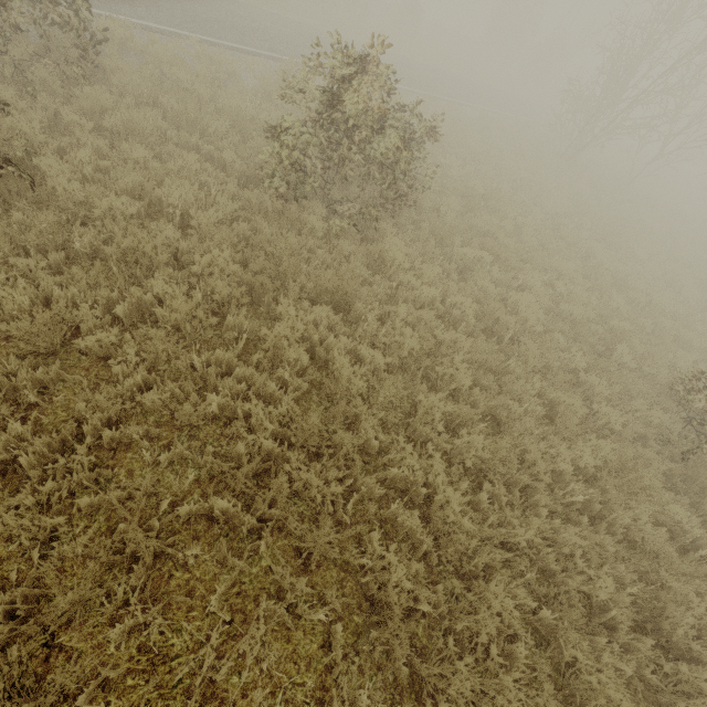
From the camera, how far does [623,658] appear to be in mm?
3826

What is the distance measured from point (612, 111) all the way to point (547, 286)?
53.9ft

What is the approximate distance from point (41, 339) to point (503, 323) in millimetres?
7361

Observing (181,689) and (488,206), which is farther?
(488,206)

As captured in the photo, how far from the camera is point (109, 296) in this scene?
434cm

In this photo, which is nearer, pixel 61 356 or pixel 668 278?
pixel 61 356

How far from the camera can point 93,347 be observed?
3.87m

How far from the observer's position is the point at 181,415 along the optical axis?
3771mm

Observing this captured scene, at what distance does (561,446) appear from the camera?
5.20 m

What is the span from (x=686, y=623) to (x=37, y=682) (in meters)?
6.57

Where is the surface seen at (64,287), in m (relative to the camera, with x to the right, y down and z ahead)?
(-3.31, -0.75, 4.05)

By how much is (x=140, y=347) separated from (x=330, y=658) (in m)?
3.70

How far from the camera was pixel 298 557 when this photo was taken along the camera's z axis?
11.5ft

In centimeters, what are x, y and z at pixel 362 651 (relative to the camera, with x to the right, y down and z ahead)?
(9, 272, 323)

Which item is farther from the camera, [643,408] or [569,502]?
[643,408]

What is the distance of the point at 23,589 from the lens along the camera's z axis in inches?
99.7

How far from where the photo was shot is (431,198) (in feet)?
32.8

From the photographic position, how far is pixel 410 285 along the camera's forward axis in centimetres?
677

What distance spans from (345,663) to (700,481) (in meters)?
6.24

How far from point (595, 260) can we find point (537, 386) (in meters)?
7.68

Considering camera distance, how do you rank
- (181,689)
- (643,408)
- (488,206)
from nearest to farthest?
(181,689)
(643,408)
(488,206)

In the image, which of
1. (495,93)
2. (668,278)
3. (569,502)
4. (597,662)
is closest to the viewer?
(597,662)
